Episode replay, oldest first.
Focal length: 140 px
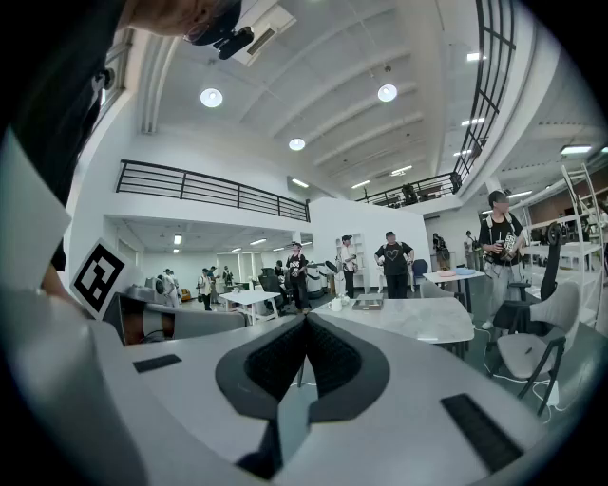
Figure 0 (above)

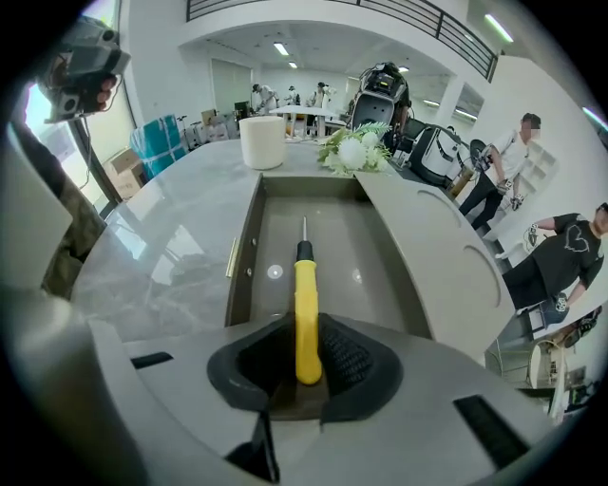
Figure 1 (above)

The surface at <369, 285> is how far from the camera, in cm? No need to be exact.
14 cm
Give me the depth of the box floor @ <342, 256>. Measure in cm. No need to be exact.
17 cm
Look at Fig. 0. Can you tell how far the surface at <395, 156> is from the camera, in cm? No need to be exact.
628 cm
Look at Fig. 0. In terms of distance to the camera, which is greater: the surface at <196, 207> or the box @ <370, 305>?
the surface at <196, 207>
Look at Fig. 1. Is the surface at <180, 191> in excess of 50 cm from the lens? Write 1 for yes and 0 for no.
0
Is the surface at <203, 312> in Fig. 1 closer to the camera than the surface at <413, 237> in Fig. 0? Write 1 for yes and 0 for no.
1
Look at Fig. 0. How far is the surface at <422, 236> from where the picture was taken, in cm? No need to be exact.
353 cm
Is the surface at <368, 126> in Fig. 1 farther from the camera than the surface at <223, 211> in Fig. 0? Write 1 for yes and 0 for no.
0
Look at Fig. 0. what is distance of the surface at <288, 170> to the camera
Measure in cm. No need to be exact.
573 cm
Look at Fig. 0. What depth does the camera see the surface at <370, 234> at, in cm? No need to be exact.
444 cm
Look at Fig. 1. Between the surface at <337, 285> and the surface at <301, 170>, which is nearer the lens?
the surface at <337, 285>
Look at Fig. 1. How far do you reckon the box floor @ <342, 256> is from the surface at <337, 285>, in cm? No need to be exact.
4 cm
